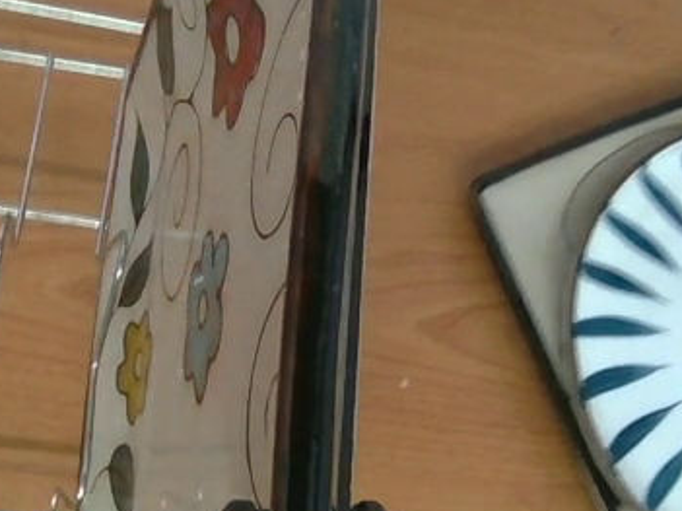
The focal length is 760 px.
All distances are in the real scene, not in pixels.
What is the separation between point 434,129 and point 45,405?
0.203m

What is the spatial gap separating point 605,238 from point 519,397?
7.7 centimetres

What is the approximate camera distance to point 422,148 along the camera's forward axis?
34.4cm

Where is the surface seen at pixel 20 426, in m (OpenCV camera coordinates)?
(-0.123, 0.066, 0.283)

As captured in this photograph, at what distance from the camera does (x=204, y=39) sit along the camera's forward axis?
0.502ft

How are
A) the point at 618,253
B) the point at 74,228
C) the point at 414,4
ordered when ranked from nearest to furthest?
the point at 74,228
the point at 618,253
the point at 414,4

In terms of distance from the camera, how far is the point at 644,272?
0.333 meters

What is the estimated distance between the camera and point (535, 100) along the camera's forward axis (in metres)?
0.361

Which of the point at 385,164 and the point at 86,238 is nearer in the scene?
the point at 86,238

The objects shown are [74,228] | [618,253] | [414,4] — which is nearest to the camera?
[74,228]

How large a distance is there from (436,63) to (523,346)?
0.441 ft

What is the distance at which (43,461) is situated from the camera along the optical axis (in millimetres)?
282

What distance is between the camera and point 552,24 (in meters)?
0.372

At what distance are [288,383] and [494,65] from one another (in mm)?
310

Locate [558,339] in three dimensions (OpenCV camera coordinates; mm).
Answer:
(90, 35, 320)

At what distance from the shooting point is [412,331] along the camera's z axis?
1.067 ft

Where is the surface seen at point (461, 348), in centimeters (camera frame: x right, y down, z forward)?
(5.1, 4.0, 32.8)

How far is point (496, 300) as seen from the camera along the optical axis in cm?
33.6

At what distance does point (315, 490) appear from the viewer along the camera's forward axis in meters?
0.075

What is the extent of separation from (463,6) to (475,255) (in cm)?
12.0

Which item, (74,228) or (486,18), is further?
(486,18)

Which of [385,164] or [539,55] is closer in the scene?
[385,164]

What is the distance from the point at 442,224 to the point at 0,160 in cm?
18.8
